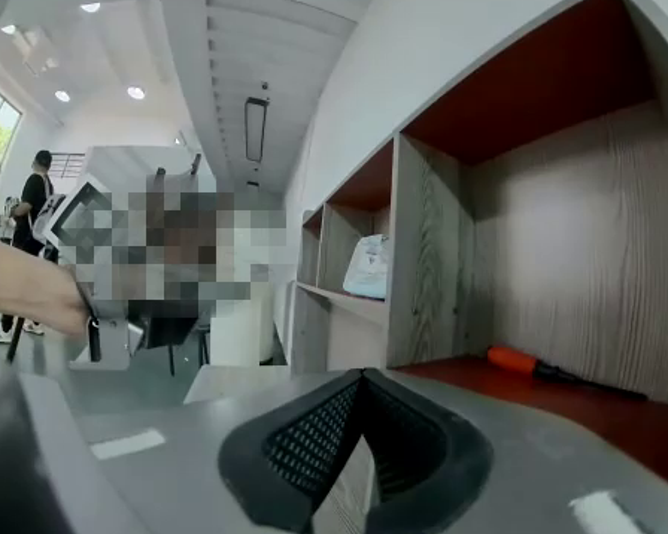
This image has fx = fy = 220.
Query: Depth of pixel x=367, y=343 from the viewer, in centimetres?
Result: Approximately 53.3 cm
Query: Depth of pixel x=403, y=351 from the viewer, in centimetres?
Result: Approximately 22.2 cm
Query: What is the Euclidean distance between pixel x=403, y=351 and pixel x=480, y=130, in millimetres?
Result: Approximately 260 mm
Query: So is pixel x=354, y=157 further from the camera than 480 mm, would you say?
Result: Yes
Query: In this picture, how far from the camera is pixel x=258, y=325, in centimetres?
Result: Approximately 130.8 cm
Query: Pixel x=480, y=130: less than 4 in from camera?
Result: No
